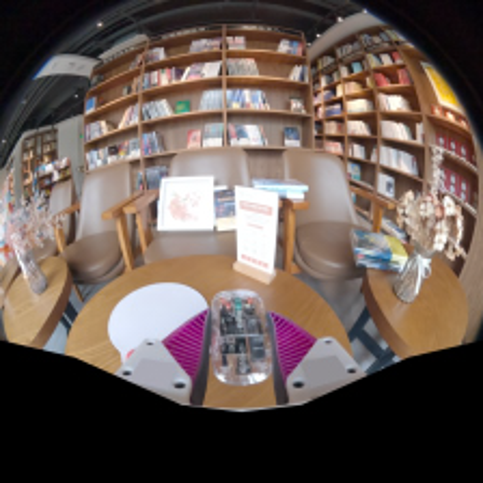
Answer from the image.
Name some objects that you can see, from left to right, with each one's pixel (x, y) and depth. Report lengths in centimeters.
- brown leather chair: [95, 255], 73.4 cm
- white round placemat: [154, 311], 36.2 cm
- book: [182, 106], 157.7 cm
- white framed picture: [186, 203], 95.4 cm
- book: [195, 134], 180.5 cm
- book: [225, 210], 95.0 cm
- brown leather chair: [227, 167], 99.0 cm
- white sign stand: [255, 210], 40.6 cm
- book: [261, 184], 76.5 cm
- book: [292, 134], 172.6 cm
- brown leather chair: [322, 244], 80.8 cm
- book: [382, 249], 48.3 cm
- book: [387, 184], 174.2 cm

